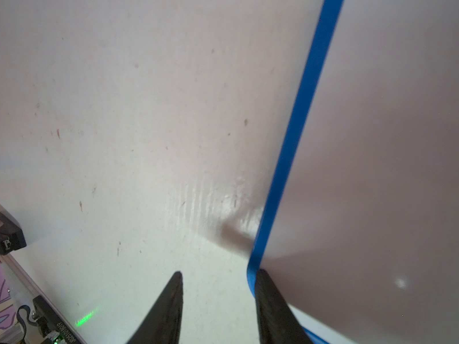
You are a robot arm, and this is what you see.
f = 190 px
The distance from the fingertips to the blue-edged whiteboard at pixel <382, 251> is 2.7 in.
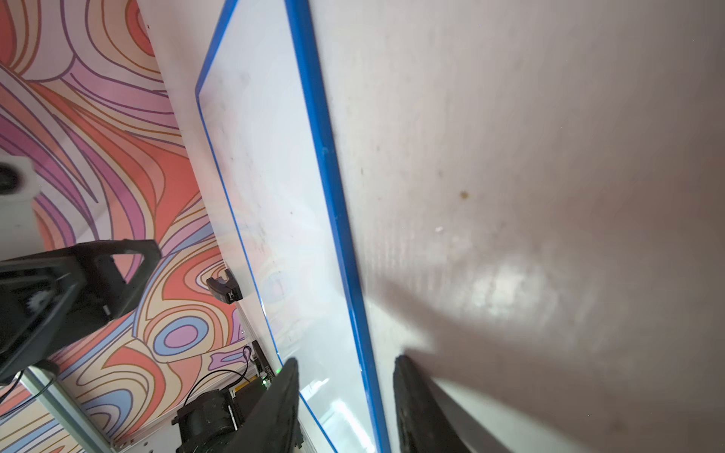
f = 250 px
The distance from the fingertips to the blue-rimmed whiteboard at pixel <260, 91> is 4.6 in.
